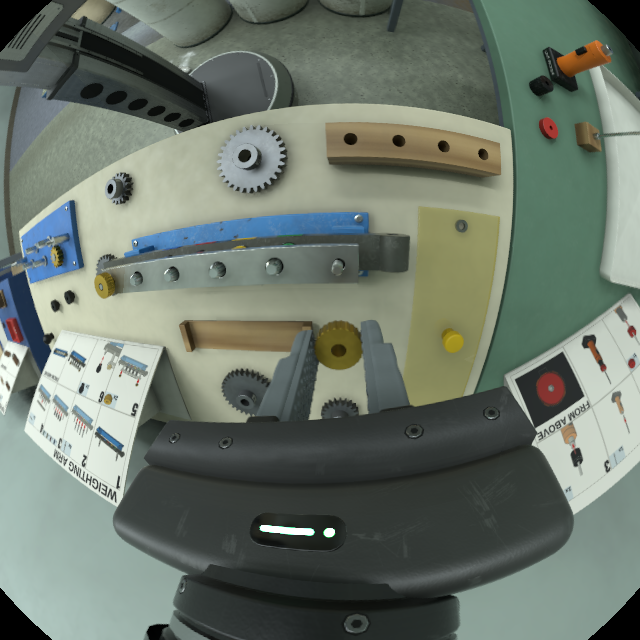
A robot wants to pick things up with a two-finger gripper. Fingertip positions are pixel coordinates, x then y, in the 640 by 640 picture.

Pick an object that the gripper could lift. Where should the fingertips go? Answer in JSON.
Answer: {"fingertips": [[120, 211], [125, 166]]}

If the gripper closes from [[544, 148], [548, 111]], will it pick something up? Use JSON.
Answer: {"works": true}

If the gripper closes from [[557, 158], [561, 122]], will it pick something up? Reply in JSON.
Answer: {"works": false, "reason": "misses"}

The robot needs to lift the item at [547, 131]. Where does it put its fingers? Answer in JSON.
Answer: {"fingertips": [[538, 111], [553, 146]]}

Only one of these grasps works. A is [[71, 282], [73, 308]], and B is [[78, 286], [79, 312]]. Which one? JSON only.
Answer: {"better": "A", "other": "misses"}

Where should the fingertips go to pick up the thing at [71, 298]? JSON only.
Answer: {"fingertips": [[68, 285], [76, 305]]}

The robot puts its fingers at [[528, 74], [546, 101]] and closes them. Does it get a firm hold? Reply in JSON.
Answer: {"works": true}

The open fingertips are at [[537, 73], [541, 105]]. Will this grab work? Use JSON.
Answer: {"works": true}

